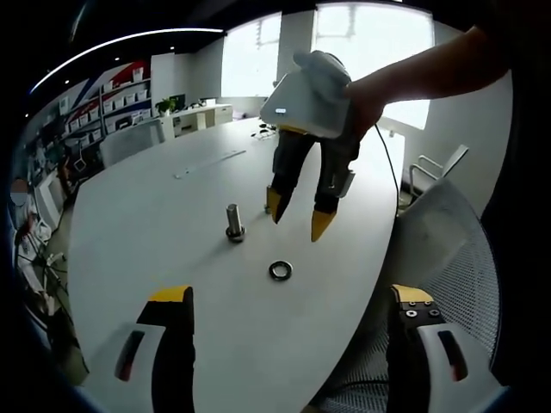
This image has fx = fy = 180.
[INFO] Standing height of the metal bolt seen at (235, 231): 2.6 inches.
